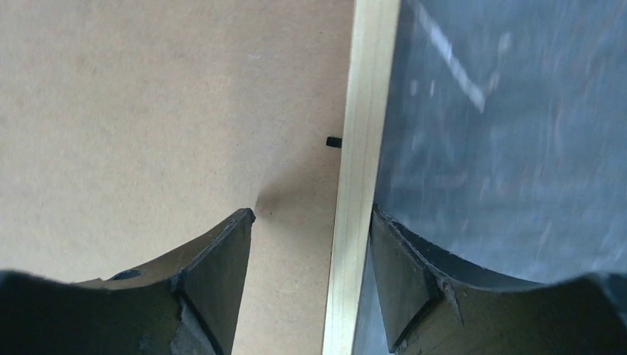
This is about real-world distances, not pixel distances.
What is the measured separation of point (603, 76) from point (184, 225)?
199mm

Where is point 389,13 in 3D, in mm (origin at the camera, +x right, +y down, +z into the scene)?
(29, -62, 118)

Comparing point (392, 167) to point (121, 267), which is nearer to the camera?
point (392, 167)

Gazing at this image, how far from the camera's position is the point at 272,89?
5.69 inches

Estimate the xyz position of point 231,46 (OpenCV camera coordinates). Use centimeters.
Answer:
(-3.6, -5.9, 14.2)

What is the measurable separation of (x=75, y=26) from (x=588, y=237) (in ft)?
0.829

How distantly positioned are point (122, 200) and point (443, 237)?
0.570ft

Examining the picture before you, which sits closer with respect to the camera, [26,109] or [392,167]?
[392,167]

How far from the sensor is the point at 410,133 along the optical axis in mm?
137

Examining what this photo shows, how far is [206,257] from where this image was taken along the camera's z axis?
0.087m

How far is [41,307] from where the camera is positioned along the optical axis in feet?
0.126

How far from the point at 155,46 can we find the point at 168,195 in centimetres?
7.6

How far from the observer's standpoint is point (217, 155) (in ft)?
0.528

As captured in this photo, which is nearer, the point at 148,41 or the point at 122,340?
the point at 122,340

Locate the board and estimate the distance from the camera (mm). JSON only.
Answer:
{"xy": [495, 155], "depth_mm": 132}

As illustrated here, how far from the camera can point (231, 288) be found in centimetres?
11.1

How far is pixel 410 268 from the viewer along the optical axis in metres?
0.085

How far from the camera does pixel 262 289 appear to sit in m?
0.184
